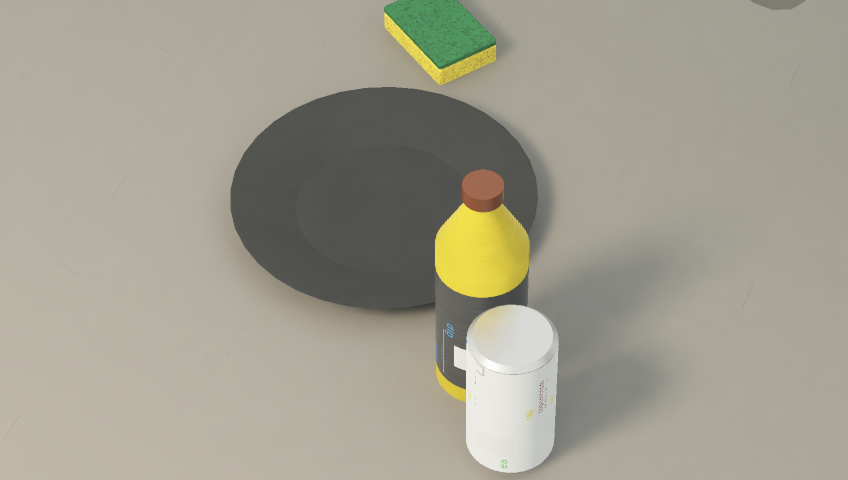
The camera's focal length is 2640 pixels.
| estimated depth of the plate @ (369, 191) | 7.1ft |
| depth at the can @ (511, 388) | 6.2ft |
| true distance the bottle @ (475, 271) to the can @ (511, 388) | 0.3ft |
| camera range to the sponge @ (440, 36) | 7.4ft |
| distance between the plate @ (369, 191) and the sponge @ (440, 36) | 0.6ft |
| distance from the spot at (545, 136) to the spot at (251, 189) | 0.8ft |
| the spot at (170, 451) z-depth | 6.5ft |
